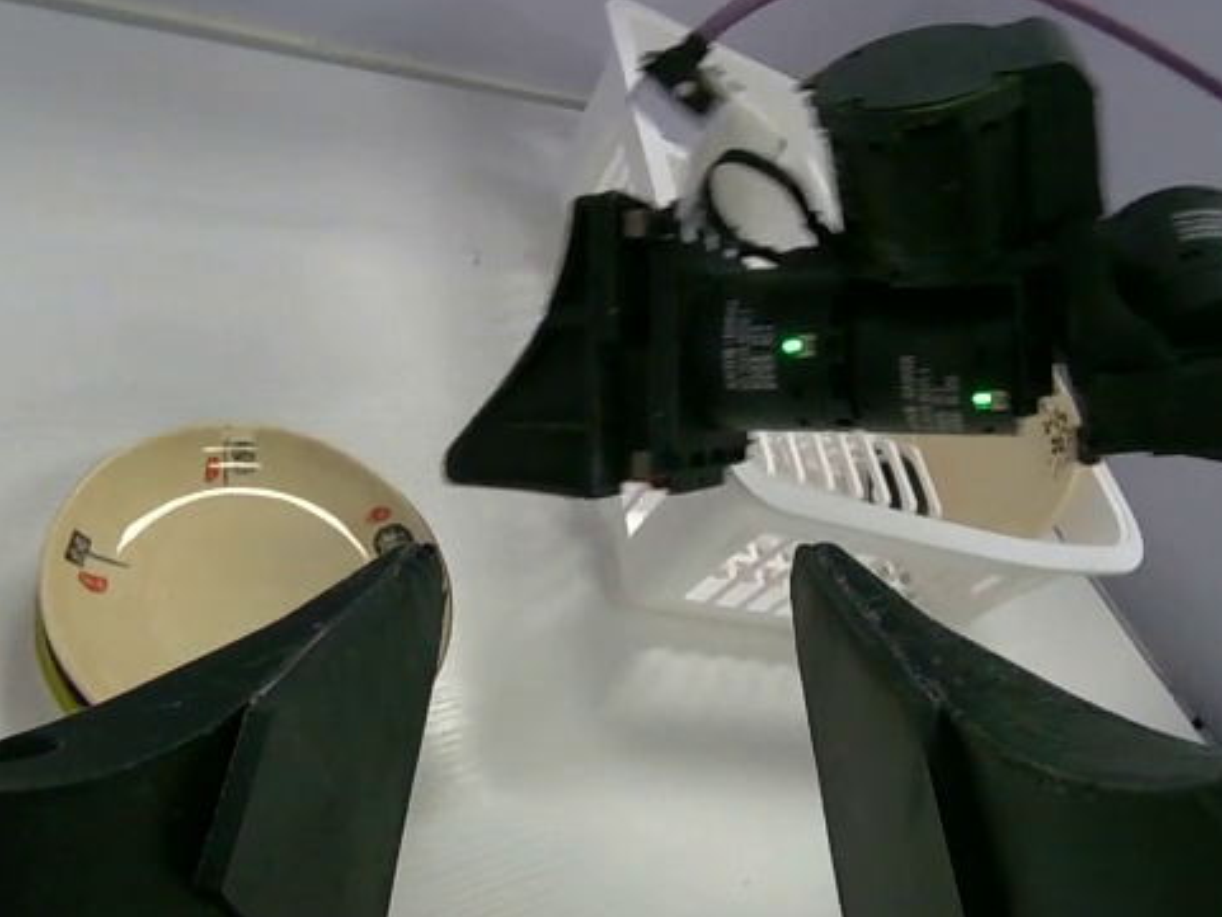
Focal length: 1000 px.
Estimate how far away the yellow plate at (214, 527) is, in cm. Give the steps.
Physical span ~ 13.7 cm
Opposite edges: (40, 614), (355, 459)
Apparent span = sqrt((355 - 40)**2 + (614 - 459)**2) = 351 px
Depth = focal length * physical span / apparent span = 1000 * 13.7 / 351 = 39.0 cm
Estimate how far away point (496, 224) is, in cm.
68.0
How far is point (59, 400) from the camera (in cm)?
43.2
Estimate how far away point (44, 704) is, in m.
0.357
